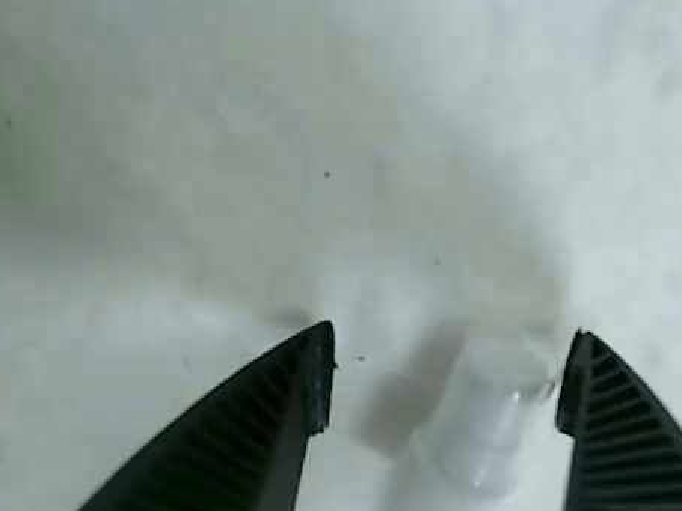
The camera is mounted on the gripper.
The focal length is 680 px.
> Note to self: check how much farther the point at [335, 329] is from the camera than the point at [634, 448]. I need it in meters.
0.034
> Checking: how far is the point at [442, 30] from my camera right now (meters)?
0.104
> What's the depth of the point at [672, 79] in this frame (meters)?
0.104
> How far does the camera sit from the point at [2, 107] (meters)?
0.116
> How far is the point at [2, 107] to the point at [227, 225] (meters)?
0.040
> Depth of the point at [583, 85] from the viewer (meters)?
0.105
